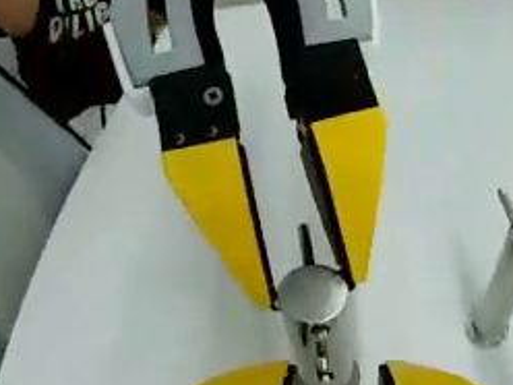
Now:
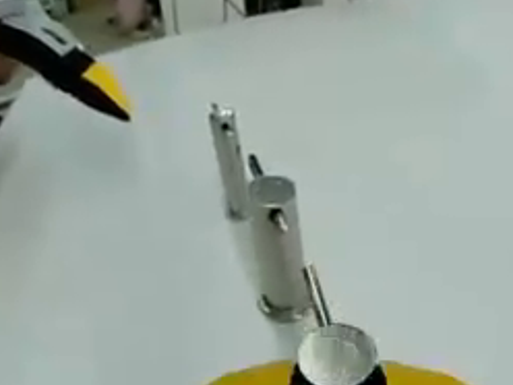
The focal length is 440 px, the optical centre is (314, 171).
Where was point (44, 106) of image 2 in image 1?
hidden
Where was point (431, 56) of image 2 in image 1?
out of view
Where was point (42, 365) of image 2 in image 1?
out of view
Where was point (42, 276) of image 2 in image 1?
[185, 368]
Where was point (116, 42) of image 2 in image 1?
out of view
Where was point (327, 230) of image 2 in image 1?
out of view
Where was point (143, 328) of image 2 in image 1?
out of view
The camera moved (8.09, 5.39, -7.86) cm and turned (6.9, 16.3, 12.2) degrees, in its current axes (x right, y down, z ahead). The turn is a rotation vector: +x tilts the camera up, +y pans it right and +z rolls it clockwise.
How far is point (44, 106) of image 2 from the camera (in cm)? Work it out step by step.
In image 1: hidden, so can't triangulate
Depth: about 42.4 cm
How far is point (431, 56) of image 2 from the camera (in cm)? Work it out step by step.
In image 1: out of view, so can't triangulate
Depth: about 43.6 cm
